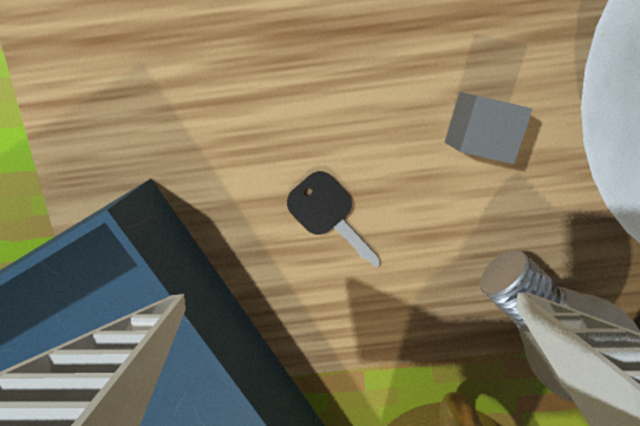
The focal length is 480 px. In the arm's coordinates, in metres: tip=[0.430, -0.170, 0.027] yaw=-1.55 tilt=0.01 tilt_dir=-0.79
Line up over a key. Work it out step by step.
Key: at (326, 210)
Where the gripper would land: (335, 206)
Gap right in the image ≈ -0.004 m
Gap up in the image ≈ -0.002 m
Image right, in the arm's axes = (cos(yaw), sin(yaw)) = (cos(-1.55), sin(-1.55)) = (0.021, -1.000)
Image up, in the arm's axes = (-sin(yaw), cos(yaw)) = (1.000, 0.021)
Move = gap right · image right + gap up · image up = -0.004 · (0.021, -1.000) + (-0.002) · (1.000, 0.021) = (-0.002, 0.004) m
Goal = tip + move = (0.430, -0.170) + (-0.002, 0.004) = (0.428, -0.166) m
Distance to move = √((-0.002)² + 0.004²) = 0.004 m
Lined up before moving (within 0.02 m)? 0.004 < 0.02, so yes
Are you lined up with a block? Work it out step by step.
Block: at (488, 128)
Where the gripper would land: (335, 206)
Gap right in the image ≈ 0.062 m
Gap up in the image ≈ 0.040 m
Image right, in the arm's axes = (cos(yaw), sin(yaw)) = (cos(-1.55), sin(-1.55)) = (0.021, -1.000)
Image up, in the arm's axes = (-sin(yaw), cos(yaw)) = (1.000, 0.021)
Move = gap right · image right + gap up · image up = 0.062 · (0.021, -1.000) + 0.040 · (1.000, 0.021) = (0.041, -0.061) m
Goal = tip + move = (0.430, -0.170) + (0.041, -0.061) = (0.471, -0.231) m
Distance to move = √(0.041² + (-0.061)²) = 0.073 m
Lined up (within 0.02 m)? 0.073 ≥ 0.02, so no
